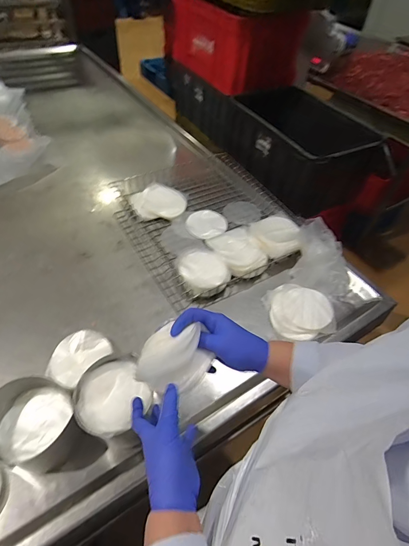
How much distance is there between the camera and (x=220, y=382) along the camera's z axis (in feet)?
2.257

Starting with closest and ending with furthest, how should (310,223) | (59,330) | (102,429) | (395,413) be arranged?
(395,413), (102,429), (59,330), (310,223)

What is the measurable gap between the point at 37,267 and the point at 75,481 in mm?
530

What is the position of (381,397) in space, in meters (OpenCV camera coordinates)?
(0.126, 0.089, 0.234)

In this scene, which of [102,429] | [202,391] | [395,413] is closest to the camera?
[395,413]

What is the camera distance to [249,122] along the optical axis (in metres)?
1.075

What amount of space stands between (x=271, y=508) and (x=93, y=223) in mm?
909

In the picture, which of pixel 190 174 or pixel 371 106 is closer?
pixel 190 174

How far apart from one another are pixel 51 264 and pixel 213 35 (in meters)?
1.098

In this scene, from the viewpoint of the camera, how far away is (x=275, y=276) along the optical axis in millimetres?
885

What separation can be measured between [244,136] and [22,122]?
0.858 meters

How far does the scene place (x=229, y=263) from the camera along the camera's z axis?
86.7 cm

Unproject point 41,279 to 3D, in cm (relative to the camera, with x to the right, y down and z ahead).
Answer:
(-42.2, 1.7, 85.0)

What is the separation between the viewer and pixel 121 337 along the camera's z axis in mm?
767

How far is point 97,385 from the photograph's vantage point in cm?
59.4

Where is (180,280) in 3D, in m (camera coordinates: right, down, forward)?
(-0.059, 0.019, 0.811)

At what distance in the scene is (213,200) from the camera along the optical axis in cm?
109.8

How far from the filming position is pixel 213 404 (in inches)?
25.50

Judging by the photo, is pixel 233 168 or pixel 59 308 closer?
pixel 59 308

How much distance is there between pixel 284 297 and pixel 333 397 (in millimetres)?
571

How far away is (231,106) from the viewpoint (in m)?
1.249

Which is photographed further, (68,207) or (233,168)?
(233,168)

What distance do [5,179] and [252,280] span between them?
2.744 feet
